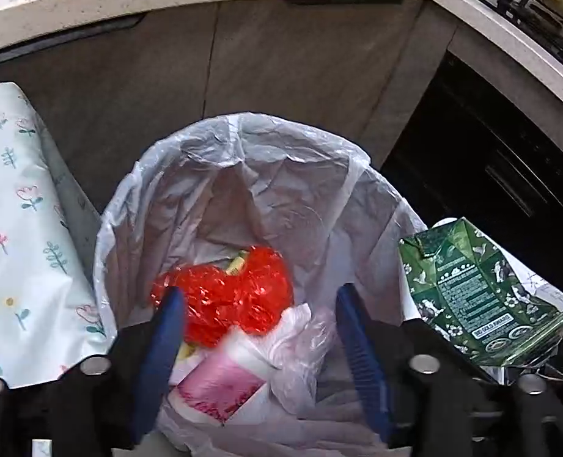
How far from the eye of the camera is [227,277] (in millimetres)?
335

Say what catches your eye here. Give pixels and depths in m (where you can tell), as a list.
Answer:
- pink paper cup [220,383]
- clear plastic wad [307,347]
- trash bin [257,138]: 0.278 m

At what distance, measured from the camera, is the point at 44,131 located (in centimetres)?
28.7

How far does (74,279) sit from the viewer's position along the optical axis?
0.620ft

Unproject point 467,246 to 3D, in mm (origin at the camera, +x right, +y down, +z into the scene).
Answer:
(103, 12, 191)

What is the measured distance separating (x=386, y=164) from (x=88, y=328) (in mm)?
913

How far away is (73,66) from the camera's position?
33.0 cm

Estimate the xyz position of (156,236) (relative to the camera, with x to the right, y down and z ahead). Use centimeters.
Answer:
(-10.2, 0.8, 29.9)

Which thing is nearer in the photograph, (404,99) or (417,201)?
(404,99)

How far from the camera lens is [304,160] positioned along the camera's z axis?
0.304m

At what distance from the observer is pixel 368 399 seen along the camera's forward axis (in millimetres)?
84

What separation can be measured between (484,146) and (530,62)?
227 millimetres

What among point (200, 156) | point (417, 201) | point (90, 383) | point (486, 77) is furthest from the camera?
point (417, 201)

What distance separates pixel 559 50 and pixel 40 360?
1031 millimetres

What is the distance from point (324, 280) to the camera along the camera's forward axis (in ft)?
1.253

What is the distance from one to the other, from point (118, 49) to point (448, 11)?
2.119 feet

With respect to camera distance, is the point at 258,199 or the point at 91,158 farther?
the point at 91,158

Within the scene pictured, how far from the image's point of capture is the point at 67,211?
0.231 meters
